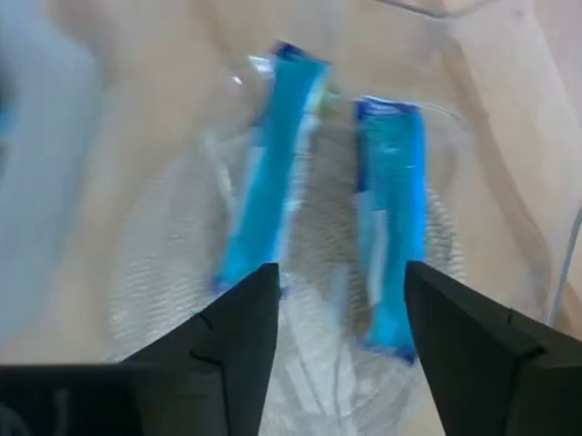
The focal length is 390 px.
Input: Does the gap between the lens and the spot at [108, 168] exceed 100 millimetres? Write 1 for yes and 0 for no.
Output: 1
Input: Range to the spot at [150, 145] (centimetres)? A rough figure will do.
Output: ~23 centimetres
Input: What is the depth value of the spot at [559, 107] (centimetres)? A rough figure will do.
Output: ~21 centimetres
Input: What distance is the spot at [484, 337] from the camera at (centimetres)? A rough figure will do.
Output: ~7 centimetres
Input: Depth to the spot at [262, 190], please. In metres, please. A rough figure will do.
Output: ~0.19 metres
